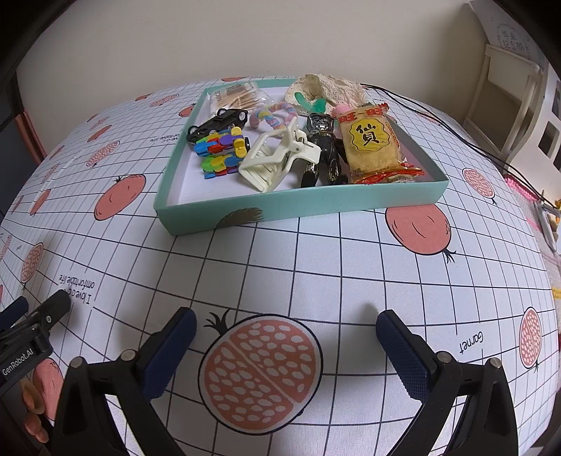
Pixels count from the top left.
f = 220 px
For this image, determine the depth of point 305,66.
40.7 centimeters
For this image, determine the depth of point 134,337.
10.4 centimeters
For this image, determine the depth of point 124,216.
15.9 centimeters
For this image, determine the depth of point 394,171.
12.1 centimeters
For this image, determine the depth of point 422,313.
11.4 centimeters
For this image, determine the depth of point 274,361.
10.2 centimeters
